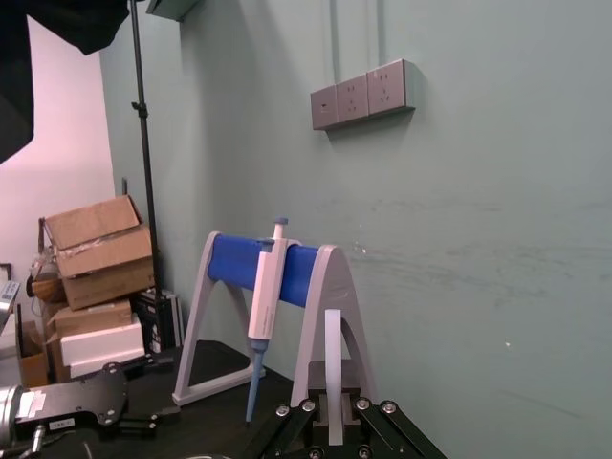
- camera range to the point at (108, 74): 225.4 centimetres
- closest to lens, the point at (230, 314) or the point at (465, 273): the point at (465, 273)
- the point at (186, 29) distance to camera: 141.0 centimetres
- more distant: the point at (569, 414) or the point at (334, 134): the point at (334, 134)
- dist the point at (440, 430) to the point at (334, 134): 68.7 centimetres
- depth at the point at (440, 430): 76.2 centimetres
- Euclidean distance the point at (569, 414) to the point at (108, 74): 264.5 centimetres
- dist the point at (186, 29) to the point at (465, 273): 134.3 centimetres
